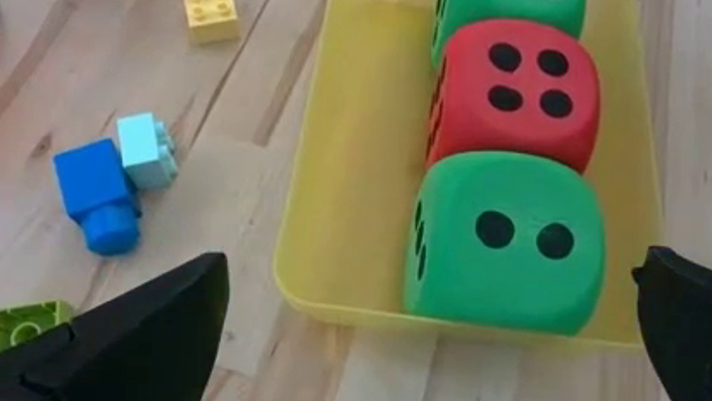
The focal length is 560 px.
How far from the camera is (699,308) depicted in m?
0.084

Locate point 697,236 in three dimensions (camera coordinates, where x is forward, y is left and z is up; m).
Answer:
(0.339, -0.213, -0.023)

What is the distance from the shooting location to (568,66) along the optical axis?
0.929 ft

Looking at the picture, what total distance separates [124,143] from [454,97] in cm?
18.2

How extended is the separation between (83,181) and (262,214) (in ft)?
0.320

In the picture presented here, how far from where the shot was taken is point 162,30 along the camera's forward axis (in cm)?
38.5

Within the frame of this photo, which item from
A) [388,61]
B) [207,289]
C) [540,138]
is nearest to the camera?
[207,289]

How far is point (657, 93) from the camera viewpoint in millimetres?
383

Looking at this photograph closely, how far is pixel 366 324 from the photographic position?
29.5 centimetres

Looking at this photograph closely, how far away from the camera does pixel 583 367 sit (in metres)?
0.305

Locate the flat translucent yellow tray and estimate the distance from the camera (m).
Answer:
(337,119), 0.361 m

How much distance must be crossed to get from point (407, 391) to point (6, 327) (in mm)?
204

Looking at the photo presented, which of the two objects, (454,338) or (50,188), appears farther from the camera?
(50,188)

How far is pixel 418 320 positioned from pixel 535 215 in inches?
2.74

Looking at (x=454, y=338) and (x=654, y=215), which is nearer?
(x=654, y=215)

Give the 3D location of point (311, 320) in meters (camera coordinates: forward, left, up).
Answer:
(0.310, 0.024, -0.066)

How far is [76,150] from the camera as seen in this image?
0.310 meters

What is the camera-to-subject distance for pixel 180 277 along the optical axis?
0.093m
